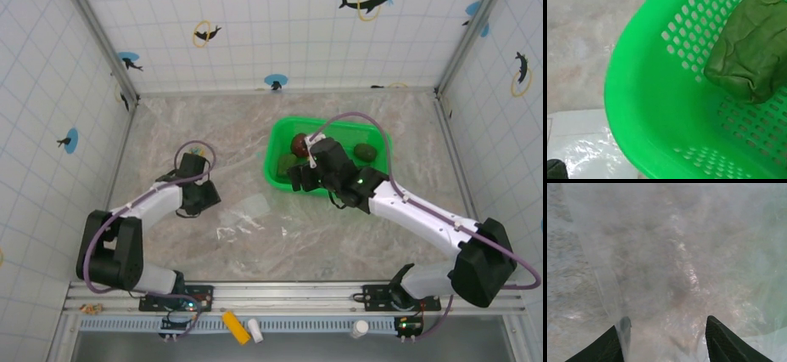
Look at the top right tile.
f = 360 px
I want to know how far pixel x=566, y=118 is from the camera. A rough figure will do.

33 centimetres

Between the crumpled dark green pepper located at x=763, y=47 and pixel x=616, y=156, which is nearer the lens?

The crumpled dark green pepper located at x=763, y=47

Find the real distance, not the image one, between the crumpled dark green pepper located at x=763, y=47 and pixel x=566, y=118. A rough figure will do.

19 centimetres

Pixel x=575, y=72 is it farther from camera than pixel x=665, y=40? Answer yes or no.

Yes

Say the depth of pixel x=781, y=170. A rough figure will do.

26 centimetres

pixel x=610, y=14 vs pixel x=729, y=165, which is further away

Pixel x=610, y=14

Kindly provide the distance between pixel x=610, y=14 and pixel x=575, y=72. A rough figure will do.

6 centimetres

